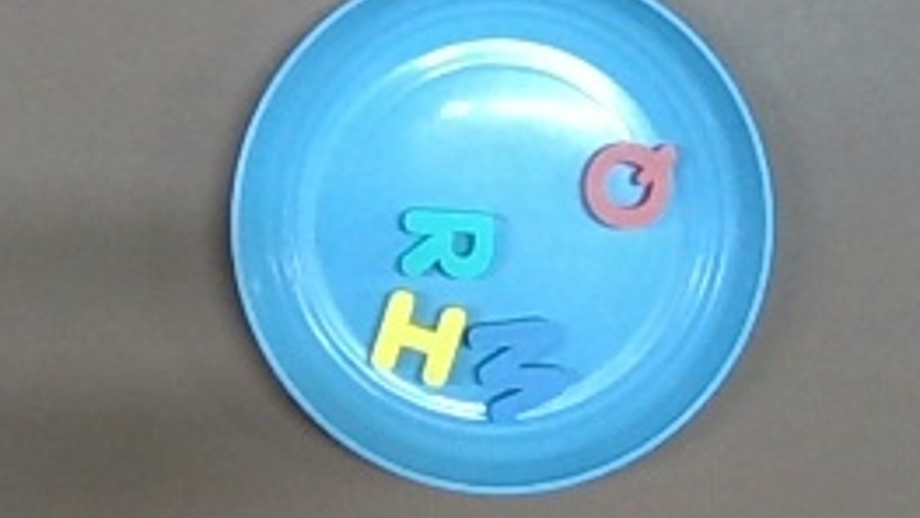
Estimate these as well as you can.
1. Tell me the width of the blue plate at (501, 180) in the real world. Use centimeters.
Roughly 19.6 centimeters
